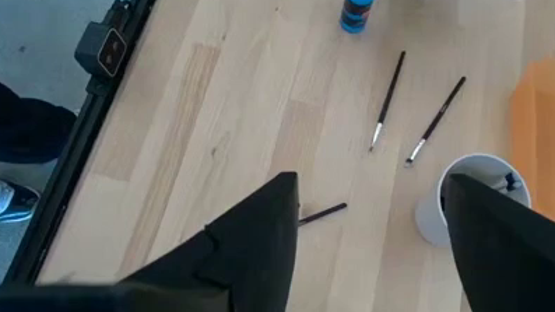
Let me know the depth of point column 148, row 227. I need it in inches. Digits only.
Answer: 20
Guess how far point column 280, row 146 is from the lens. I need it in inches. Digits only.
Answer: 21
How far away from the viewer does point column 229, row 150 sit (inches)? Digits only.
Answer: 20
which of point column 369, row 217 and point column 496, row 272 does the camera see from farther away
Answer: point column 369, row 217
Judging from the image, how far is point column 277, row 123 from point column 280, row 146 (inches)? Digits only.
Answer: 1
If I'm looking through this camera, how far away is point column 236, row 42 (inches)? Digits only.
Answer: 22
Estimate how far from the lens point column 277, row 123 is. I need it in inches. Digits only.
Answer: 21
